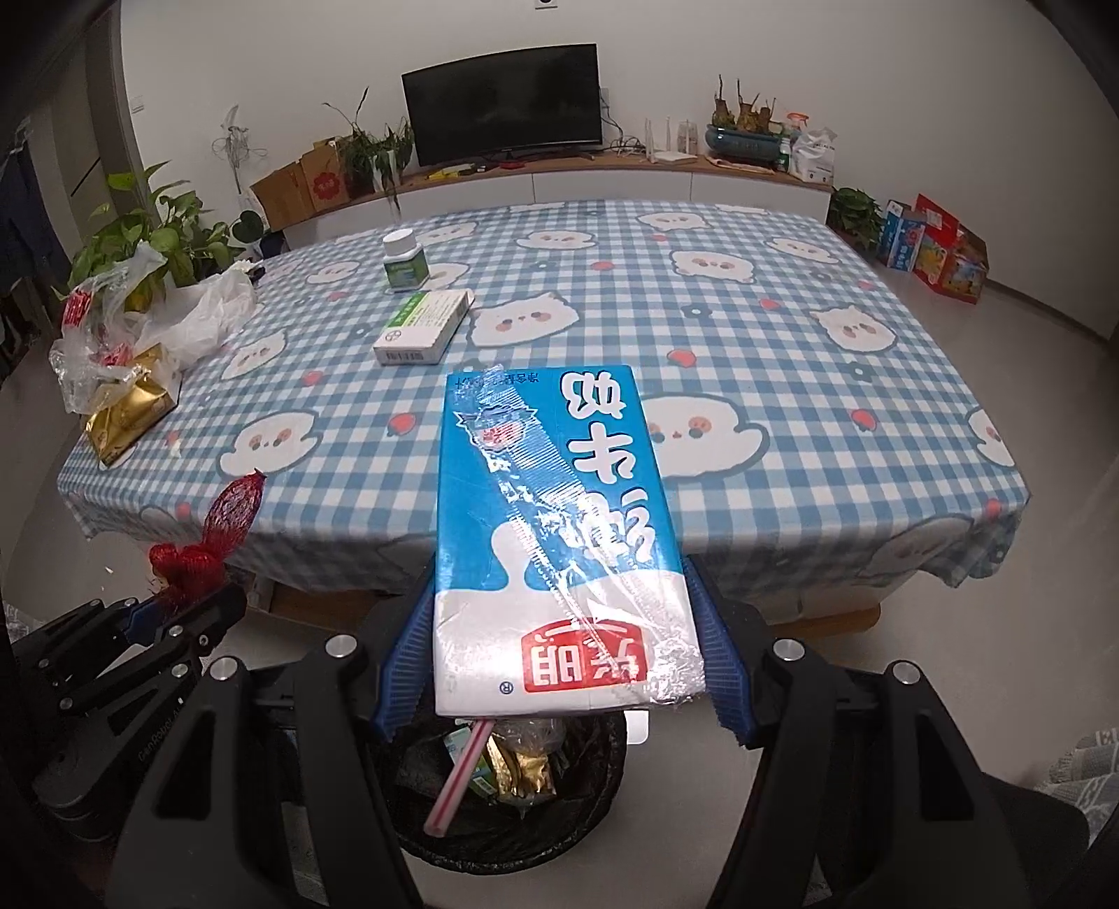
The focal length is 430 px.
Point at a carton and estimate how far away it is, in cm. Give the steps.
Location: (552, 533)
Edges: (435, 566), (673, 526)
Size in the image = √((673 - 435)² + (566 - 526)²) = 241 px
True size ≈ 6.2 cm
Depth = focal length × true size / size in the image = 430 × 6.2 / 241 = 11.1 cm
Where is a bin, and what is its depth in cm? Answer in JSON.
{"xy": [594, 803], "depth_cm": 28.9}
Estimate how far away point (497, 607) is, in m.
0.10
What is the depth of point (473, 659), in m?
0.09
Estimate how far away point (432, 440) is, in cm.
29.7
